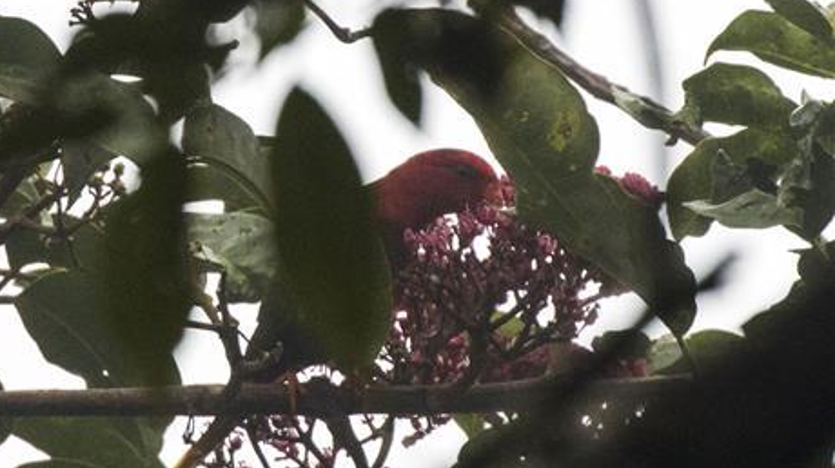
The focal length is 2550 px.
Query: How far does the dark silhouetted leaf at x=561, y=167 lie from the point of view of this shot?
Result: 0.98 metres
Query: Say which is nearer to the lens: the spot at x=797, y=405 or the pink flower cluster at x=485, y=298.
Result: the spot at x=797, y=405
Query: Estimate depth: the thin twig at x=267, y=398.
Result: 1.14 metres
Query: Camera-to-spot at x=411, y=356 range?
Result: 1.13 metres
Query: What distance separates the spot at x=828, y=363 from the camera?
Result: 0.58 metres
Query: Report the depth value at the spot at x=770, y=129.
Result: 1.07 metres
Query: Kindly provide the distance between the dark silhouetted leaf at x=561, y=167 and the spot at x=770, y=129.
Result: 0.13 metres
